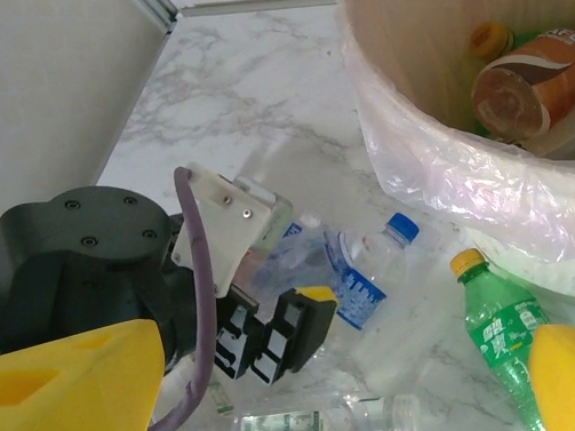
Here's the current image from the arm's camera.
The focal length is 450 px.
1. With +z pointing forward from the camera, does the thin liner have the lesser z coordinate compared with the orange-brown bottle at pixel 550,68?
yes
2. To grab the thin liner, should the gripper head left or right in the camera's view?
right
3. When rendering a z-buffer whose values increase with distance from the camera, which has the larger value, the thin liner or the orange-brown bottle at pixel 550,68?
the orange-brown bottle
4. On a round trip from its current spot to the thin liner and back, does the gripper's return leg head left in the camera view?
yes
